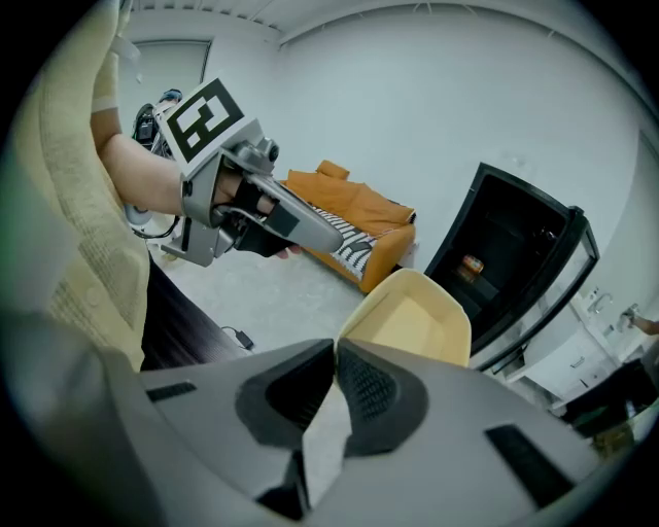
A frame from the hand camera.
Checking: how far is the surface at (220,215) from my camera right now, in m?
About 0.112 metres
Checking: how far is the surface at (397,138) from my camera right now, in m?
About 1.019 metres
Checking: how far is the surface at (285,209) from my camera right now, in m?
About 0.116 metres
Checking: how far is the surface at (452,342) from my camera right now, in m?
About 0.149 metres
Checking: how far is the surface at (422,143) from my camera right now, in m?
About 0.923 metres
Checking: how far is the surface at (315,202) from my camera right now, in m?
About 1.581 metres
